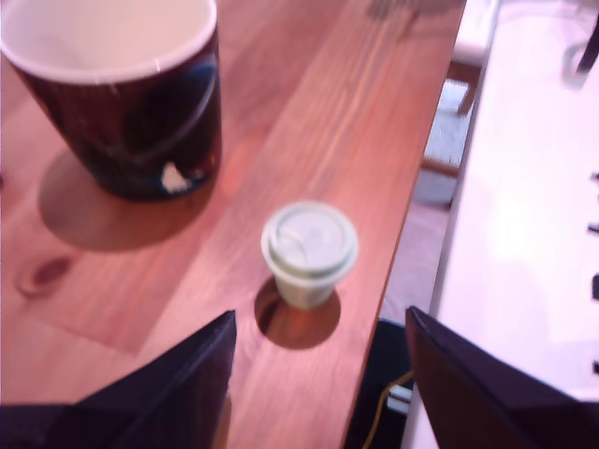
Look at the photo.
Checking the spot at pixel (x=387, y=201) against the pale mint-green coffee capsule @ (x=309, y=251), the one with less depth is the pale mint-green coffee capsule @ (x=309, y=251).
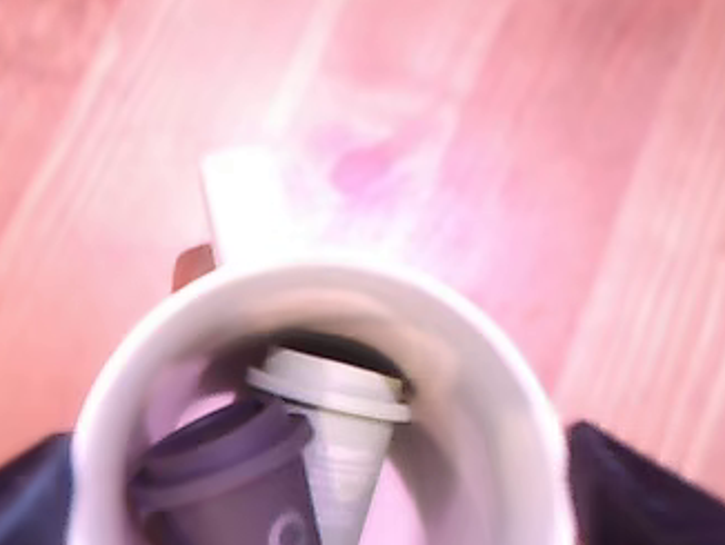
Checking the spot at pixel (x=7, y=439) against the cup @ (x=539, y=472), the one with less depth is the cup @ (x=539, y=472).
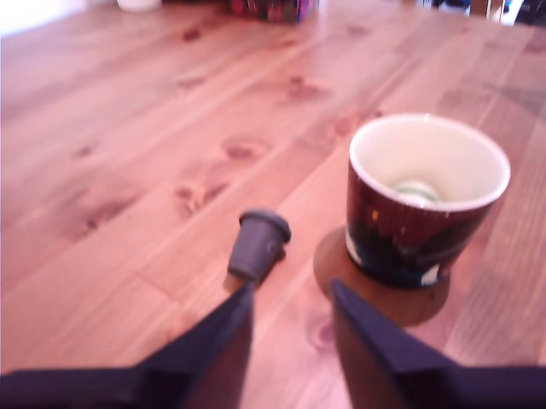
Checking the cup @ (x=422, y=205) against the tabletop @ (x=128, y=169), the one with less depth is the cup.
